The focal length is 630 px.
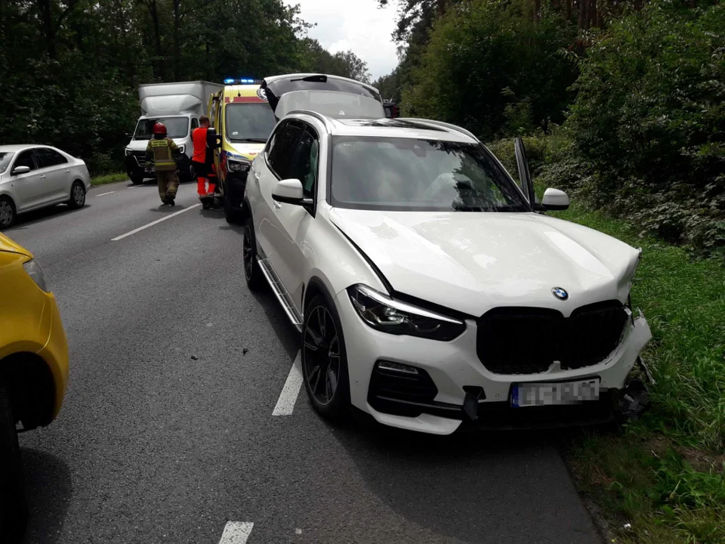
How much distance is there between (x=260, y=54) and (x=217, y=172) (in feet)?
131

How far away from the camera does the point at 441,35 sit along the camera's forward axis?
24.6m

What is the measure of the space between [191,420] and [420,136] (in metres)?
2.90

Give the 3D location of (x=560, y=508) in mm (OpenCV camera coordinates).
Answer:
(994, 1183, 3180)

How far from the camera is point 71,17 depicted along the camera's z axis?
34.2 metres

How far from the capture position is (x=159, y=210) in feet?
45.4

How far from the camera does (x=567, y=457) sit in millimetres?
3645

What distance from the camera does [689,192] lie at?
9.09 metres

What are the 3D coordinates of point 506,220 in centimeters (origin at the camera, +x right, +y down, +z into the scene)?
(102, -37, 450)

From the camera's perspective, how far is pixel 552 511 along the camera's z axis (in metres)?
3.15

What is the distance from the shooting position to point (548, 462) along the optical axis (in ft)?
11.8

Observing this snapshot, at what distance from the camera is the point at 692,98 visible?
933cm

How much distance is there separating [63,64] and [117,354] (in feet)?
89.0

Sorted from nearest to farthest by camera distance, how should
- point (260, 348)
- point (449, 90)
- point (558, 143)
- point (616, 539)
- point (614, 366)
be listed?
point (616, 539) → point (614, 366) → point (260, 348) → point (558, 143) → point (449, 90)

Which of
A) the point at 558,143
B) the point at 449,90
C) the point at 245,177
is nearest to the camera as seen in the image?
the point at 245,177

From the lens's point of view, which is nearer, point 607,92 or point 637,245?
point 637,245

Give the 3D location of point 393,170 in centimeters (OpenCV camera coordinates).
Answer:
(23, -78, 487)

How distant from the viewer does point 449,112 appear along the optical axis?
2559cm

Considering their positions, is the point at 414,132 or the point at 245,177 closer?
the point at 414,132

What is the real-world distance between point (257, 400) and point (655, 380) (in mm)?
2697

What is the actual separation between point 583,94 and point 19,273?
10972 mm

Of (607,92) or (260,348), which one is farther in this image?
(607,92)

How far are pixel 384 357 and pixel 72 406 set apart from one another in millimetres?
2279
